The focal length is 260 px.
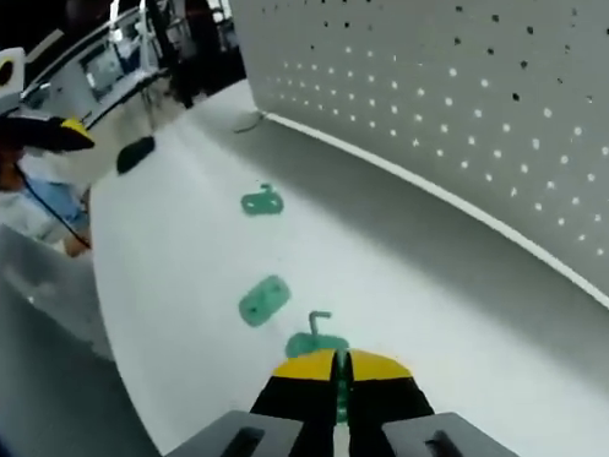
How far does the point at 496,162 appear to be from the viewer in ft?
0.527

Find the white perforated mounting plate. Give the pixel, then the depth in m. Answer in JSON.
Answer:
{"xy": [496, 86], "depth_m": 0.122}

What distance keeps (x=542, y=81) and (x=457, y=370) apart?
0.209 meters

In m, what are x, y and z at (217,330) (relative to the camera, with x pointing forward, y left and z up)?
(0.200, 0.076, -0.085)

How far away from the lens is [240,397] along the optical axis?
0.162m

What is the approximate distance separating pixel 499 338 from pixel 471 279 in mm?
56

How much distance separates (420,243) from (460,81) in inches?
5.54

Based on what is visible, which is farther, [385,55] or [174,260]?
[174,260]

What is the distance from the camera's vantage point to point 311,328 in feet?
0.609

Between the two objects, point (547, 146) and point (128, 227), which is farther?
point (128, 227)

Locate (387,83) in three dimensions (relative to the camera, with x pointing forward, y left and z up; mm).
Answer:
(196, -70, 129)

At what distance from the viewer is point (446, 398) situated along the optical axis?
13.1cm

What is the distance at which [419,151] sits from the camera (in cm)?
22.1

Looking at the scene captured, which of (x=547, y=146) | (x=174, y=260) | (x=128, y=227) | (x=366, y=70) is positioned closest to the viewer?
(x=547, y=146)

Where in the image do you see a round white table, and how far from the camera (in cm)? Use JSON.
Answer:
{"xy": [435, 294], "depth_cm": 18.0}

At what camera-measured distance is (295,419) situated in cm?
5.8

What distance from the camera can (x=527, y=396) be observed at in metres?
0.107

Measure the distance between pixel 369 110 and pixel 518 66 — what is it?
15.5 centimetres

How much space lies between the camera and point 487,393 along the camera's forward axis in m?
0.122
